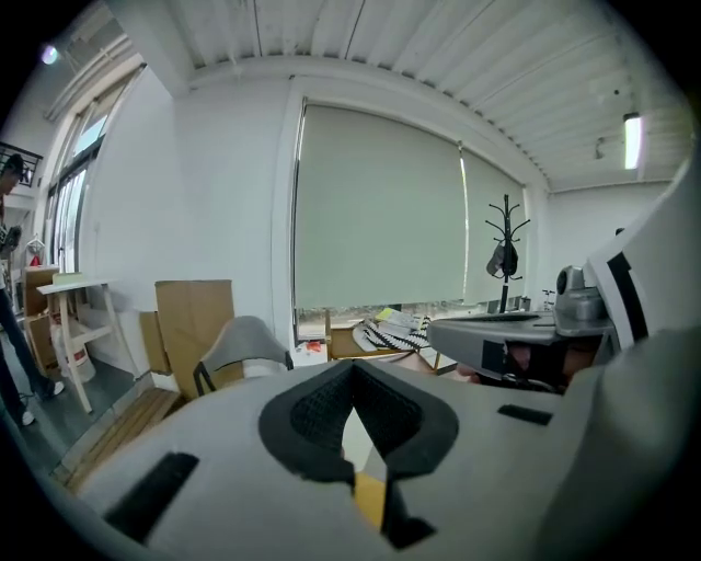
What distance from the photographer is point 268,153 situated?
2.878 feet

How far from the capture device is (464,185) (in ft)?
4.825

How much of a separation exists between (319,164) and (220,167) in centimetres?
71.9

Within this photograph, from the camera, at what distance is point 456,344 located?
0.374 feet

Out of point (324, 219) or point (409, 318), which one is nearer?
point (409, 318)

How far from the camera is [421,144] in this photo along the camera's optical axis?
51.25 inches

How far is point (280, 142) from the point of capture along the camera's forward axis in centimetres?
88.5

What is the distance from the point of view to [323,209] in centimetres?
118.9

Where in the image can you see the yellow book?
(370, 499)

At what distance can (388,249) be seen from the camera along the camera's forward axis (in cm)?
134.0

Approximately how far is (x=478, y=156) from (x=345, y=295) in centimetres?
236.7

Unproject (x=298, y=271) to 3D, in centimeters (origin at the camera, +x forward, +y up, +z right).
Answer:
(120.4, 6.5, -39.9)

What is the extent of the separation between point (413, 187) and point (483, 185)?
111.5cm

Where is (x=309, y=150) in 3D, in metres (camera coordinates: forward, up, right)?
(1.103, 1.032, -0.338)

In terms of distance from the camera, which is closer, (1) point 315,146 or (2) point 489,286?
(1) point 315,146

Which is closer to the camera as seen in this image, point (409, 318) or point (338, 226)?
point (409, 318)

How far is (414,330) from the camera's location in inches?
32.78

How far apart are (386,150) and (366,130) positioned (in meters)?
0.256
